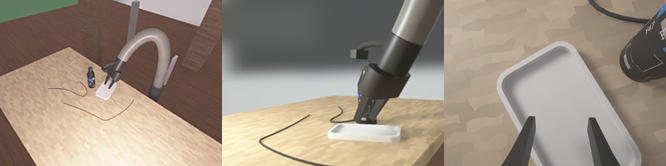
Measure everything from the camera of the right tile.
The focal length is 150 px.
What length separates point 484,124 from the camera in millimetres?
183

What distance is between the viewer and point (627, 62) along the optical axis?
0.159 meters

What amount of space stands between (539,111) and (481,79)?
82 mm

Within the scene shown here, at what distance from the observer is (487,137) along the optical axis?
0.181m

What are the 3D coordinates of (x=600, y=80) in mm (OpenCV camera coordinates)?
(54, -3, 179)

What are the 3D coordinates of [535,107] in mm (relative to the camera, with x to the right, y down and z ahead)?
(-23, 29, 178)

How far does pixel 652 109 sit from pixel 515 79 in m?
0.163

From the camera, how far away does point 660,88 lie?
17.2 cm

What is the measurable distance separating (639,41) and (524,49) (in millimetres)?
128

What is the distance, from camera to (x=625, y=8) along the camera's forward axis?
0.189m

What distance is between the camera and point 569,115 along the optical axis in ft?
0.569

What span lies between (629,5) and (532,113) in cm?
17.9

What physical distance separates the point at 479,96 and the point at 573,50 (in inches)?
4.91

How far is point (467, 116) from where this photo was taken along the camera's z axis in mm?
186

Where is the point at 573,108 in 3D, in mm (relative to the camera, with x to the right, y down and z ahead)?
(21, 30, 174)

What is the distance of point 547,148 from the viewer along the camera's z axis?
0.558ft

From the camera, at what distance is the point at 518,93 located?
0.597 feet

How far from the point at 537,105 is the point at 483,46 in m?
0.102
